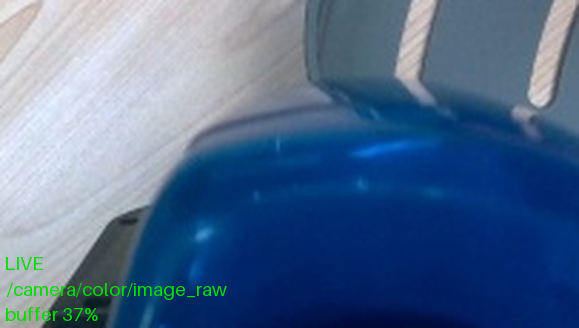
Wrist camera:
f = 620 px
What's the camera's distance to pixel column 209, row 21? It's 0.200 m away.
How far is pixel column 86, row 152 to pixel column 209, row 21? 0.057 m
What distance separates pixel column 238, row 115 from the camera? Maybe 0.193 m.
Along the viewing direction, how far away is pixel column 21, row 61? About 0.201 m.
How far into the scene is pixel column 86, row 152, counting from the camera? I'd estimate 0.197 m.
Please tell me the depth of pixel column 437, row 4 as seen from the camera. The depth is 0.197 m.
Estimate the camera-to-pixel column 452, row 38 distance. It's roughly 0.195 m from the lens.
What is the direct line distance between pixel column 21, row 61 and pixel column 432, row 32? Roughly 0.130 m in a straight line.
